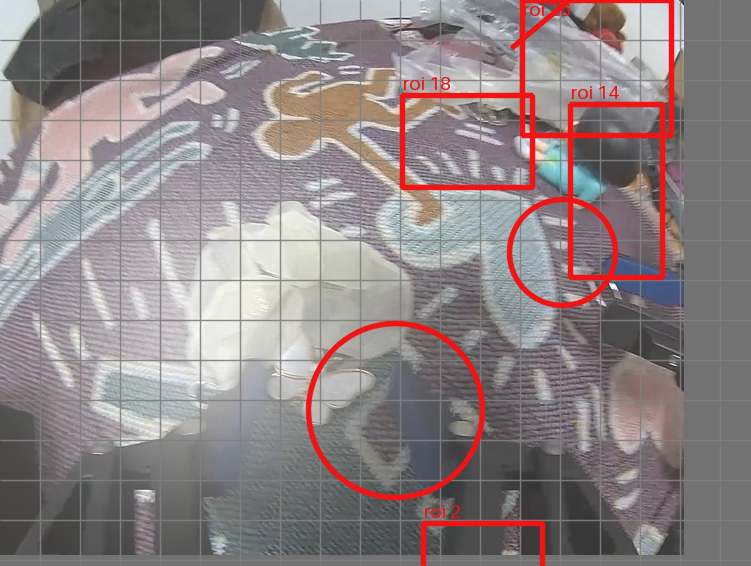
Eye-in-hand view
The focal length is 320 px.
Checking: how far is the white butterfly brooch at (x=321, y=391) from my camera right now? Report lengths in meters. About 0.118 m
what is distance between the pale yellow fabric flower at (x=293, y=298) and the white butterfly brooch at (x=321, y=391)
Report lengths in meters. About 0.040 m
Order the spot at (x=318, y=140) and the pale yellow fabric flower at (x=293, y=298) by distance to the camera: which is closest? The pale yellow fabric flower at (x=293, y=298)
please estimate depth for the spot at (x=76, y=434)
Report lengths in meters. About 0.095 m
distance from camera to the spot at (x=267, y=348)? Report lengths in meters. About 0.124 m
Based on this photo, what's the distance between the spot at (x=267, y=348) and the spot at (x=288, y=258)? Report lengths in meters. About 0.038 m
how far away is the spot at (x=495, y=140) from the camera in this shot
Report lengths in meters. About 0.220 m
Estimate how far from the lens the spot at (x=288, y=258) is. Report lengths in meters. About 0.127 m
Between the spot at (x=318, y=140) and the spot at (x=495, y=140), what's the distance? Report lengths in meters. About 0.145 m
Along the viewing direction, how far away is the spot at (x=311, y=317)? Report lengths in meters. About 0.133 m
